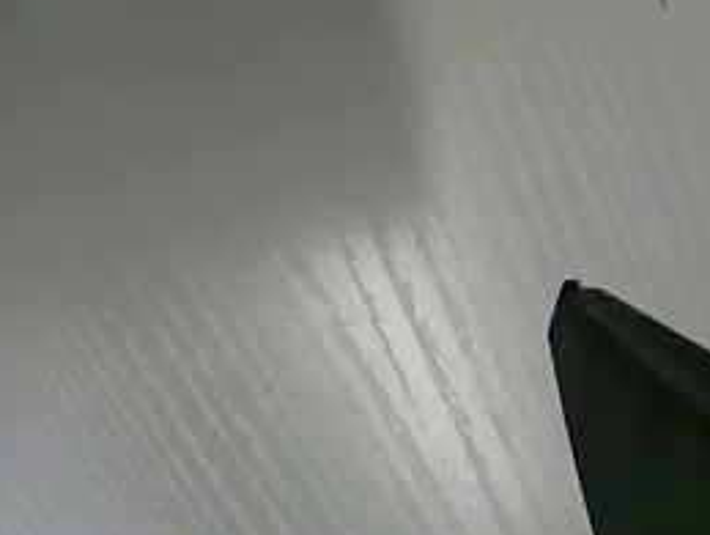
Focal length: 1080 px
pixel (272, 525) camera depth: 223 mm
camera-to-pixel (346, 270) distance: 207 mm
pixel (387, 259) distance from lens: 208 mm
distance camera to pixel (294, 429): 216 mm
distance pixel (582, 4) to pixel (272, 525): 119 mm
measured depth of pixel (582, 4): 198 mm
